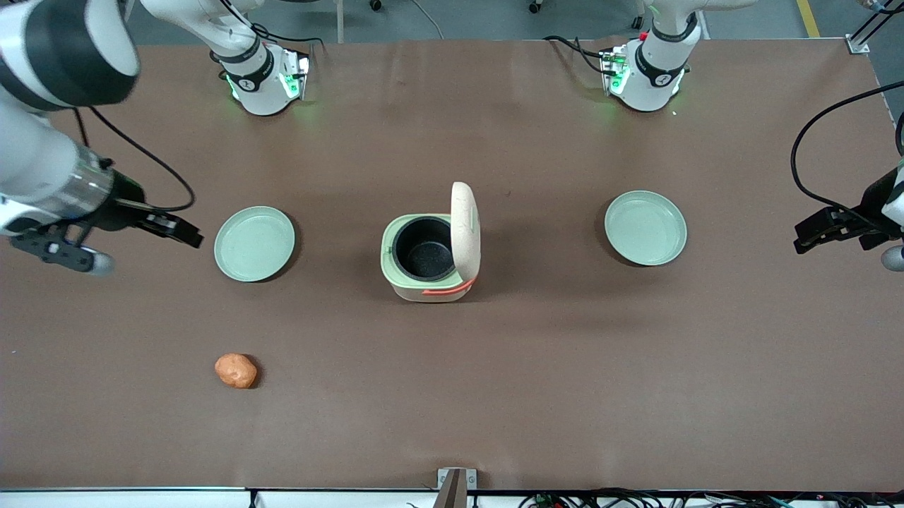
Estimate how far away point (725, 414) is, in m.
0.995
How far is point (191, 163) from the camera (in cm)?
125.2
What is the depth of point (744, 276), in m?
1.105
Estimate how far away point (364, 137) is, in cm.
125.8
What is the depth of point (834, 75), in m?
1.319
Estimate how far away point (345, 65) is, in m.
1.347
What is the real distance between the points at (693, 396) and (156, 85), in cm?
162.3
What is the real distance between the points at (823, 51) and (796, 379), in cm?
97.6
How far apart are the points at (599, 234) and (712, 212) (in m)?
0.298
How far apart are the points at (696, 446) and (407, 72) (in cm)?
117.7
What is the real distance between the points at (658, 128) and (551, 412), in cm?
80.1
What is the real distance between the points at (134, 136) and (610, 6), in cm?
233.0
